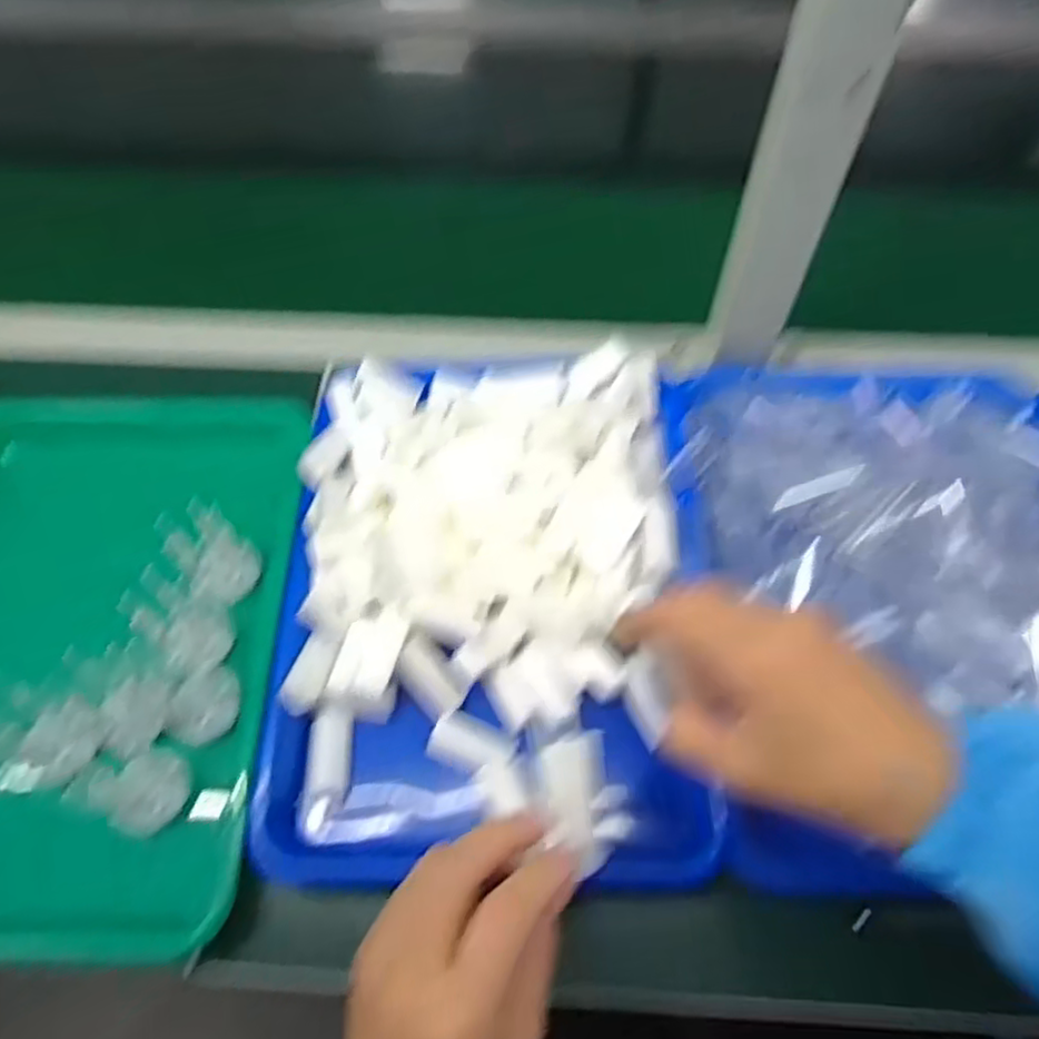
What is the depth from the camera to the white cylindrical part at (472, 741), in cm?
43.9
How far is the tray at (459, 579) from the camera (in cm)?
47.0
